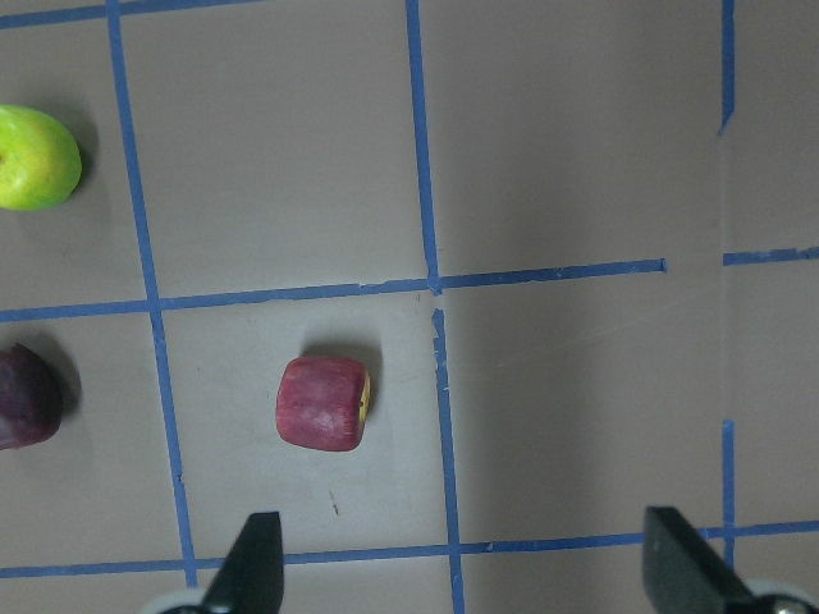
For a person standing where the camera is and facing the same way, which hand, left or right, is farther from the dark maroon apple at pixel (26, 397)?
(a) right (b) left
Answer:
(a)
A pointer held at the lime green apple at pixel (36, 157) should indicate the red apple at pixel (321, 402). Which way in the image does it aim horizontally, right or left?
(a) right (b) left
Answer:
(a)
To bring the dark maroon apple at pixel (26, 397) toward the red apple at pixel (321, 402), should the gripper drag it rightward in the image?
(a) yes (b) no
Answer:
(a)
